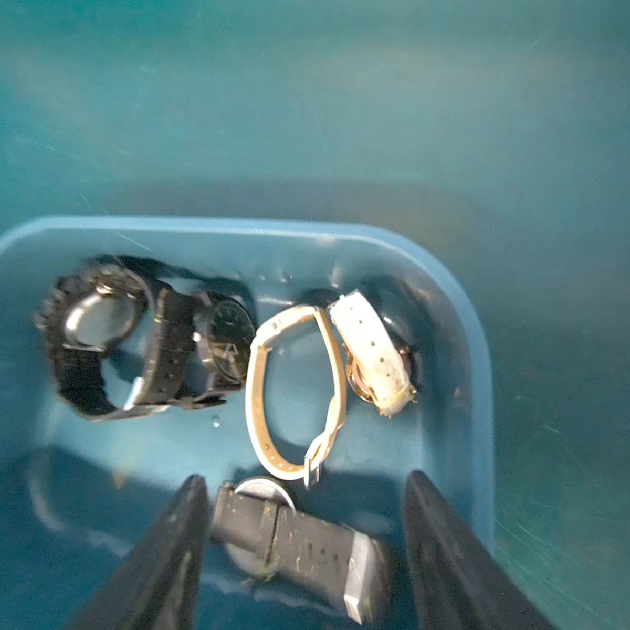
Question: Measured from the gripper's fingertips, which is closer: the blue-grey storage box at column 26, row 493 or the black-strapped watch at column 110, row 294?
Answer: the black-strapped watch

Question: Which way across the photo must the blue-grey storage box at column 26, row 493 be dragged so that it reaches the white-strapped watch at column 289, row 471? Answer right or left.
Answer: right

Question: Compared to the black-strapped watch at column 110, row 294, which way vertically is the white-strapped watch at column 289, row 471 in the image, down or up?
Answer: down

